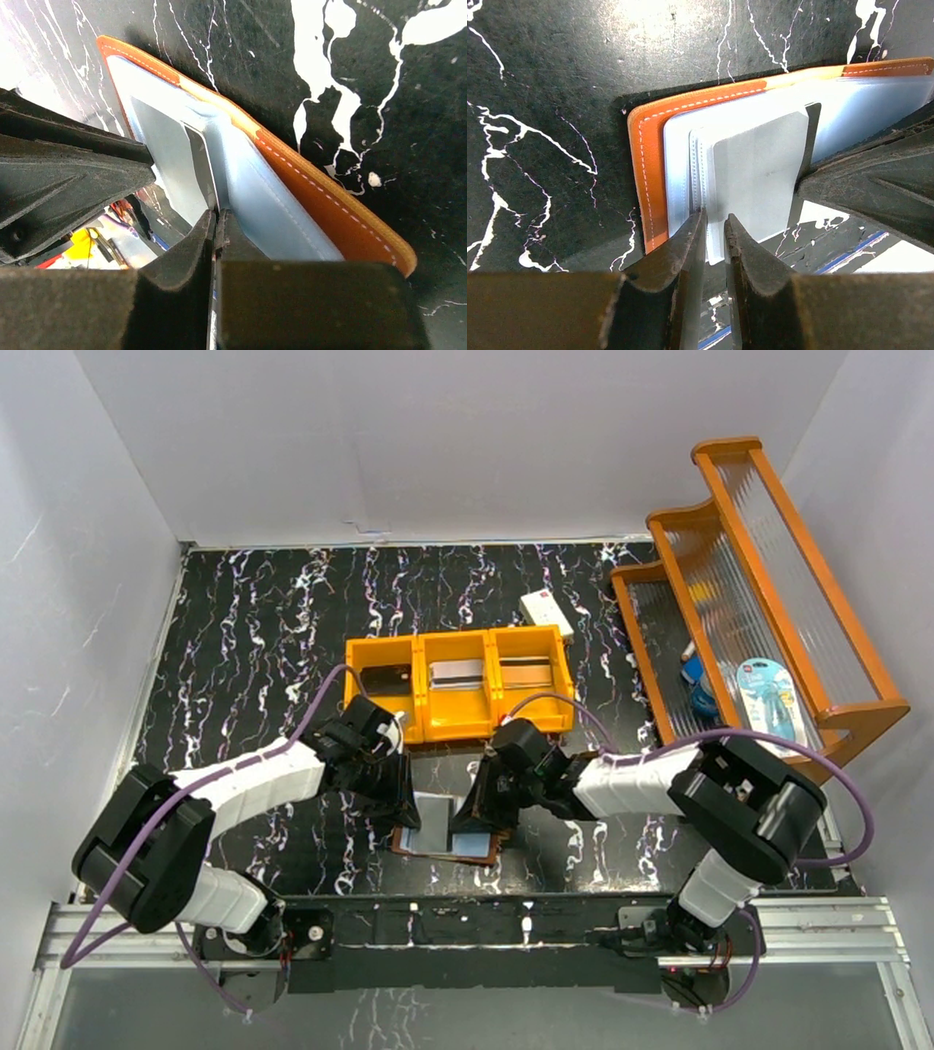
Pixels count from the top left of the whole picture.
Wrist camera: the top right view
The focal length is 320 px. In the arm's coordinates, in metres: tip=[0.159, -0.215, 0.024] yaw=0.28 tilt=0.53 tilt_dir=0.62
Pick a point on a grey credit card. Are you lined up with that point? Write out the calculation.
Grey credit card: at (756, 170)
Going straight down, the gripper lands at: (712, 215)
Error right in the picture ≈ 0.024 m
Error up in the picture ≈ 0.018 m
Picture right, in the arm's axes = (cos(yaw), sin(yaw)) = (cos(0.28), sin(0.28)) = (0.961, 0.276)
Picture up, in the arm's axes = (-sin(yaw), cos(yaw)) = (-0.276, 0.961)
Move = error right * picture right + error up * picture up = 0.024 * (0.961, 0.276) + 0.018 * (-0.276, 0.961) = (0.018, 0.024) m
Goal = tip + move = (0.159, -0.215) + (0.018, 0.024) = (0.177, -0.191) m
Distance to move = sqrt(0.018^2 + 0.024^2) = 0.030 m
Lined up (within 0.02 m)? 0.030 >= 0.02, so no
